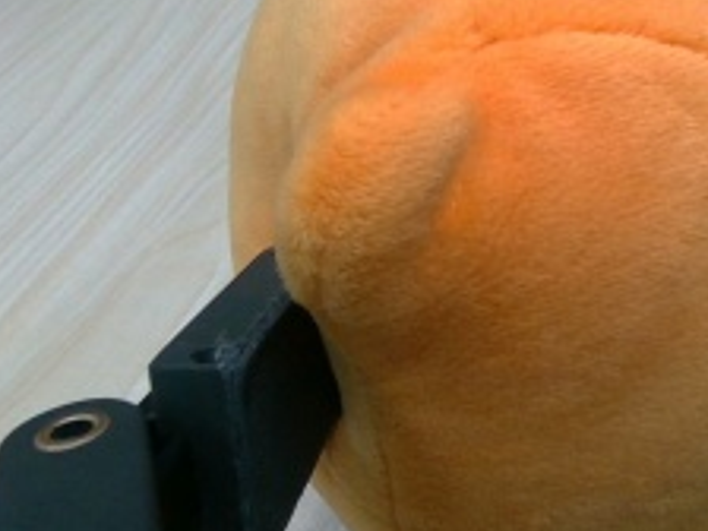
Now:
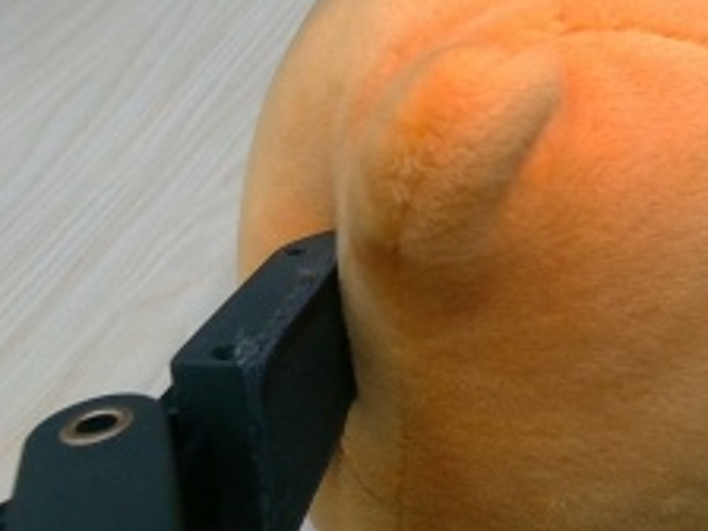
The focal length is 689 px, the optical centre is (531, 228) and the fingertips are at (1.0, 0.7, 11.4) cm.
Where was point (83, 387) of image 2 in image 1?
[94, 345]
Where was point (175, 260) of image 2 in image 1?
[201, 202]
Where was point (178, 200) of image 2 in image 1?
[205, 142]
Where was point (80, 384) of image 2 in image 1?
[91, 340]
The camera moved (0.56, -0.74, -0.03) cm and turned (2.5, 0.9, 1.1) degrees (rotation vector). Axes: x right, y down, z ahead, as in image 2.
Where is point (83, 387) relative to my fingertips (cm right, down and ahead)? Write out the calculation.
In image 1: (94, 345)
Lens distortion: small
With the camera's turn undone = (94, 345) rotated by (-2.5, -0.9, -1.1) degrees = (77, 386)
Parallax in x = 77 − 83 = -6 px, too small to triangulate
Depth ≈ 19.4 cm
Right of the camera = (x − centre x) × depth ÷ focal length = (83 − 531) × 19.4 ÷ 689 = -12.6 cm
Down from the camera = (y − centre y) × depth ÷ focal length = (387 − 228) × 19.4 ÷ 689 = 4.5 cm
From the fingertips = (right, down, depth) − fingertips = (-12.6, 4.5, 19.4) − (1.0, 0.7, 11.4) = (-13.6, 3.8, 8.0) cm
Between the fingers? no
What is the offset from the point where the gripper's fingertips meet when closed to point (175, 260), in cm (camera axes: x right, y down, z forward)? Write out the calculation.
In image 1: (201, 202)
Lens distortion: small
With the camera's turn undone = (201, 202) rotated by (-2.5, -0.9, -1.1) degrees = (188, 238)
Parallax in y = 238 − 260 = -22 px
Pixels from centre = 238 − 228 = 10 px
Depth = (focal length × move down − pixels from centre × move ahead) ÷ parallax = (689 × (-0.74) − 10 × (-0.03)) ÷ (-22) = (-509.86 − (-0.3)) ÷ (-22) = -509.56 ÷ (-22) = 23.2 cm
Right of the camera = (x − centre x) × depth ÷ focal length = (175 − 531) × 23.2 ÷ 689 = -12.0 cm
Down from the camera = (y − centre y) × depth ÷ focal length = (260 − 228) × 23.2 ÷ 689 = 1.1 cm
From the fingertips = (right, down, depth) − fingertips = (-12.0, 1.1, 23.2) − (1.0, 0.7, 11.4) = (-13.0, 0.4, 11.8) cm
Between the fingers? no
